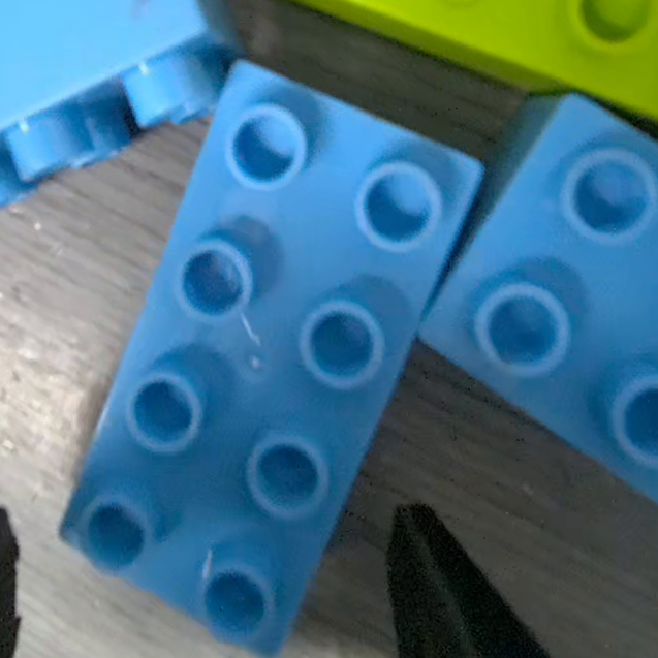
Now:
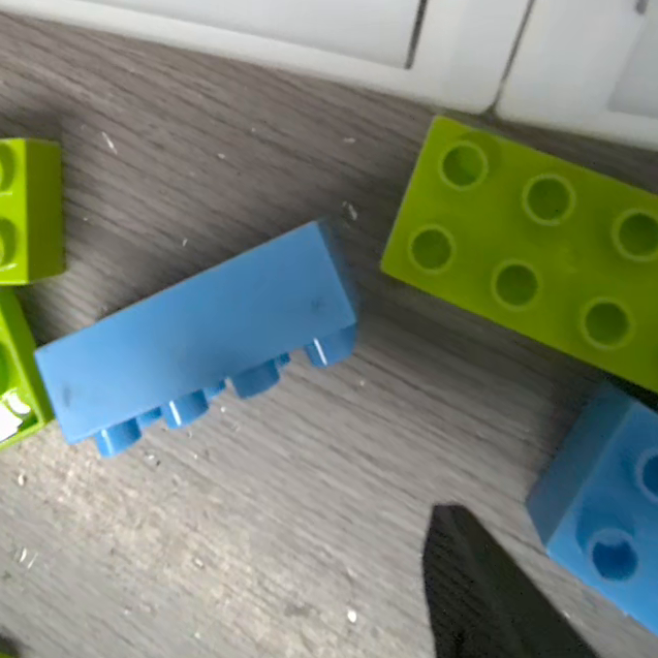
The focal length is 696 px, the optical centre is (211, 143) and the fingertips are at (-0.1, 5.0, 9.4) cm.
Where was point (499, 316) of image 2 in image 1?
[434, 16]
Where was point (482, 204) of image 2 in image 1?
out of view
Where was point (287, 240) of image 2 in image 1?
out of view
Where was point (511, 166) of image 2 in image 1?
out of view
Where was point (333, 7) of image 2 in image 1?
out of view
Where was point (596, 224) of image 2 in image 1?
out of view
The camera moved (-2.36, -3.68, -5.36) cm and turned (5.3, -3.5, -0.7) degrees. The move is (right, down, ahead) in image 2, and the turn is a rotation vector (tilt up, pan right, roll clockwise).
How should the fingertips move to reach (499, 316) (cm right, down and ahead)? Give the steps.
Same point in image 1: (434, 16)
Lens distortion: small
Corrected for the turn = (434, 16) rotated by (-5.3, 3.5, 0.7) degrees = (480, 83)
Parallax in y = 83 − 316 = -233 px
Pixels from centre = 83 − 143 = -60 px
Depth = (focal length × move down − pixels from centre × move ahead) ÷ parallax = (696 × (-3.68) − (-60) × (-5.36)) ÷ (-233) = (-2561.28 − 321.6) ÷ (-233) = -2882.88 ÷ (-233) = 12.4 cm
Right of the camera ≈ 5.2 cm
Down from the camera ≈ 2.9 cm
From the fingertips = (right, down, depth) − fingertips = (5.2, 2.9, 12.4) − (-0.1, 5.0, 9.4) = (5.3, -2.1, 3.0) cm
Between the fingers? no
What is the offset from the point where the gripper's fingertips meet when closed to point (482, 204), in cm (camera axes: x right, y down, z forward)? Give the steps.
Same point in image 1: out of view, so can't triangulate
Depth by eye ≈ 13.4 cm
Right of the camera = (x − centre x) × depth ÷ focal length = (482 − 211) × 13.4 ÷ 696 = 5.2 cm
Down from the camera = (y − centre y) × depth ÷ focal length = (204 − 143) × 13.4 ÷ 696 = 1.2 cm
From the fingertips = (right, down, depth) − fingertips = (5.2, 1.2, 13.4) − (-0.1, 5.0, 9.4) = (5.3, -3.8, 4.0) cm
Between the fingers? no
